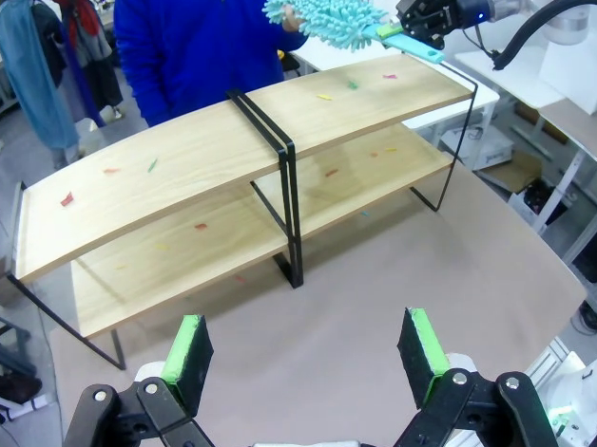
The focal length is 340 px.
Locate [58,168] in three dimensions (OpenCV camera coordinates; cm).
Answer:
(-207.2, -48.5, 245.9)

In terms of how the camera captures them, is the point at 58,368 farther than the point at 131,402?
Yes

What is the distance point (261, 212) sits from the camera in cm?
63.4

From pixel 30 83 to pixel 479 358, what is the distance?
286.8 centimetres

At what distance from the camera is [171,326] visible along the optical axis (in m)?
0.660

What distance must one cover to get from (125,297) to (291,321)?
318 mm

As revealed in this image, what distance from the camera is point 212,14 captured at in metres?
0.678

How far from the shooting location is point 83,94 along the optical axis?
223.3 cm

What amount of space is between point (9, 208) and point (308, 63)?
106.51 inches

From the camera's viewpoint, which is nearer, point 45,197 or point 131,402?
point 131,402

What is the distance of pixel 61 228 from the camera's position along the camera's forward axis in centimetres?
38.8

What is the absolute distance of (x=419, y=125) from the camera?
3.530ft

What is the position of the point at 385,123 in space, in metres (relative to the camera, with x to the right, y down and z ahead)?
(0.133, -0.154, 0.505)

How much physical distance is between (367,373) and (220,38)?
798 millimetres

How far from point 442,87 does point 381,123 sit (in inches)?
7.47

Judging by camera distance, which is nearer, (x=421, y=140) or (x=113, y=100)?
(x=421, y=140)

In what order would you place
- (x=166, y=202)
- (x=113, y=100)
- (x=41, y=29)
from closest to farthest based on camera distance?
(x=166, y=202) < (x=41, y=29) < (x=113, y=100)

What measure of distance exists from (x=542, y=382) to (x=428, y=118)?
930 millimetres

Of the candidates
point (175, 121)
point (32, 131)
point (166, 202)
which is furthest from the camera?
point (32, 131)

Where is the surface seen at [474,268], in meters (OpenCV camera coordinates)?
(0.406, 0.102, 0.721)

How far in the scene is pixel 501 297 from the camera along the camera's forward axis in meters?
0.670

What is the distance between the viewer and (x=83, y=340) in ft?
1.553

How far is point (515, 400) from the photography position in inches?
3.03
